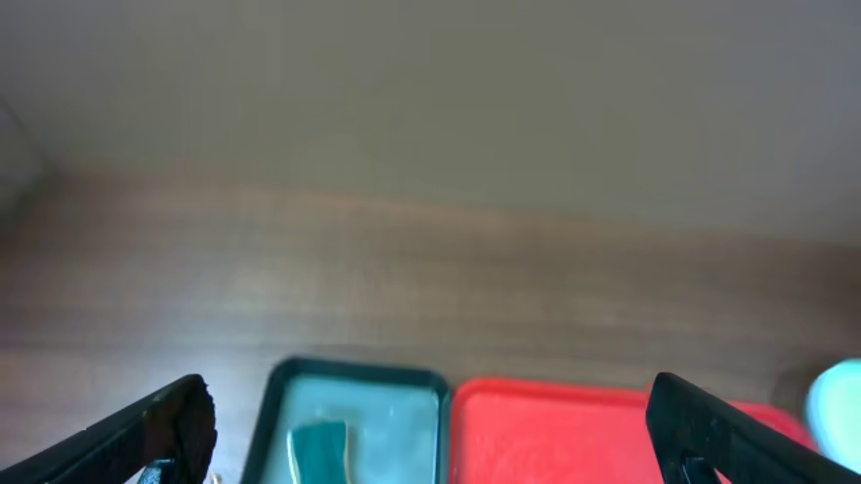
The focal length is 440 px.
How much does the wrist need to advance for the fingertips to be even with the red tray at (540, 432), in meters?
Roughly 0.261 meters.
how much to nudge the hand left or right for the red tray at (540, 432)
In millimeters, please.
Right: 117 millimeters.
